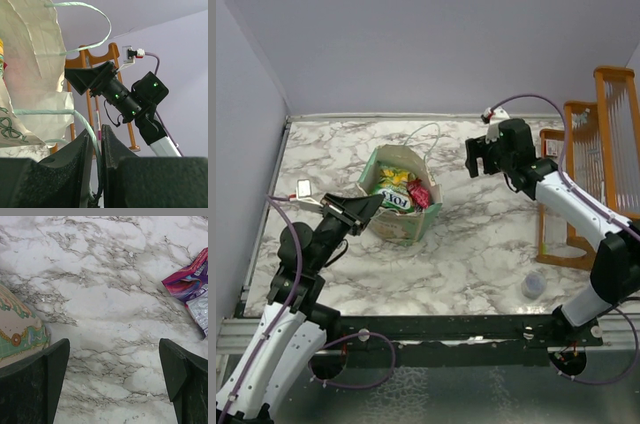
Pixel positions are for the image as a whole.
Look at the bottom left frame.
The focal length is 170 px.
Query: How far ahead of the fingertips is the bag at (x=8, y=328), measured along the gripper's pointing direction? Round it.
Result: I'd say 0.06 m.
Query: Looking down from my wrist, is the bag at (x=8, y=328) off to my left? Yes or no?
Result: Yes
